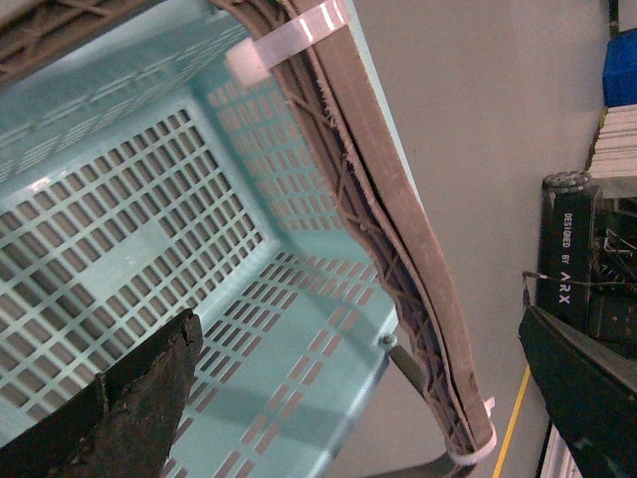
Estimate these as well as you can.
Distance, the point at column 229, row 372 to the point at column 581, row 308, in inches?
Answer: 53.3 in
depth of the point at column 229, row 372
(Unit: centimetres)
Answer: 36.3 cm
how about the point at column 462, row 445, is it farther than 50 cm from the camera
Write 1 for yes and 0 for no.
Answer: 0
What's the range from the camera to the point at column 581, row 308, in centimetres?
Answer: 131.3 cm
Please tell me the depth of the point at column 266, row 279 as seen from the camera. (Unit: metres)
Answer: 0.454 m
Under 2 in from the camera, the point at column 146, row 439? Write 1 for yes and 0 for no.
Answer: 0
